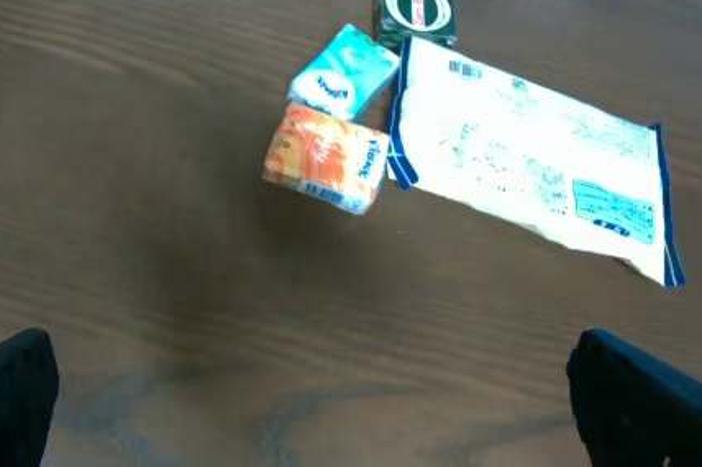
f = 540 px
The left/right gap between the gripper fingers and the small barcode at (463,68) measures 0.111 meters right.
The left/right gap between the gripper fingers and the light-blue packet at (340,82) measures 0.021 meters right.
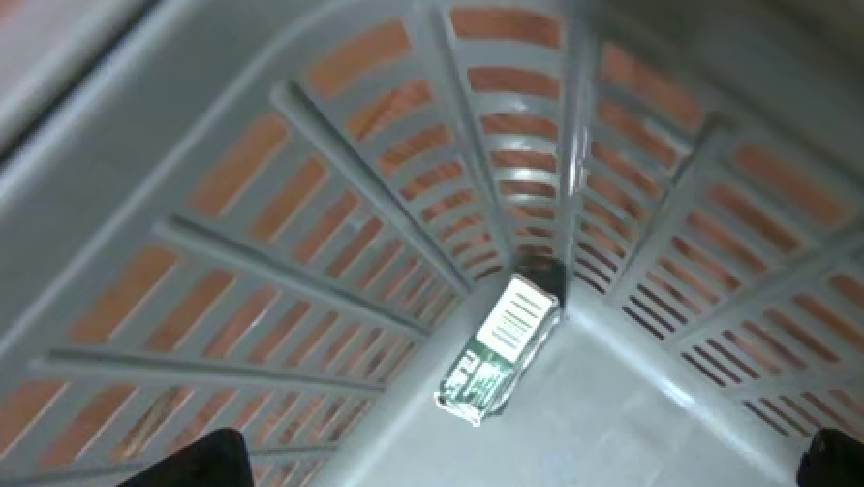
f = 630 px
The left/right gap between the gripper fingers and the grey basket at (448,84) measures 0.018 meters left.
